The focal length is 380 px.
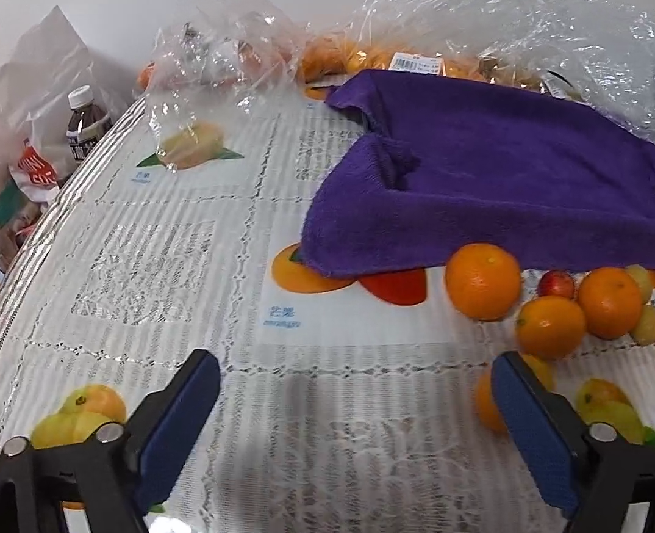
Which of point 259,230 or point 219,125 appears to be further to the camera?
point 219,125

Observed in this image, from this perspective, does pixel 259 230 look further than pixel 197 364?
Yes

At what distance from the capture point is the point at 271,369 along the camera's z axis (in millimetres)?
162

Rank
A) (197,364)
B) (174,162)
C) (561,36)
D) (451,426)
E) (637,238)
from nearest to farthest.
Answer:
1. (197,364)
2. (451,426)
3. (637,238)
4. (174,162)
5. (561,36)

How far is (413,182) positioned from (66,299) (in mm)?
238

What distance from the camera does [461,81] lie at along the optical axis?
32.3 cm

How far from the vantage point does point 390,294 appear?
0.190 meters

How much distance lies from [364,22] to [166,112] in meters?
0.264

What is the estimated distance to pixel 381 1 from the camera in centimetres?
36.8

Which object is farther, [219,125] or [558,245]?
[219,125]

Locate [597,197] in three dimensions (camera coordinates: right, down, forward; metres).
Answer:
(0.224, -0.056, 0.251)

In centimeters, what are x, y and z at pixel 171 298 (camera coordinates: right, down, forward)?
(-8.3, 1.7, 18.6)

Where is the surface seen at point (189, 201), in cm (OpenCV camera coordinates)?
(-9.4, -4.3, 24.1)

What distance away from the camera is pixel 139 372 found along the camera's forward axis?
15.8cm

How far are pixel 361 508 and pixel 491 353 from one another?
0.312 feet

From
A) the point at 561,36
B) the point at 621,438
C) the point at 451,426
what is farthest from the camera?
the point at 561,36

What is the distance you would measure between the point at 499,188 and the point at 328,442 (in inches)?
8.28

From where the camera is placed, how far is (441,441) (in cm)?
13.8

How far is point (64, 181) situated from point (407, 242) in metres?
0.445

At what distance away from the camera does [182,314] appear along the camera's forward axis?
0.590 feet

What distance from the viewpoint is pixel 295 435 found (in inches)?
5.58

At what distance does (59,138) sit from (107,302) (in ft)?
1.087

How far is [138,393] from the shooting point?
0.151m
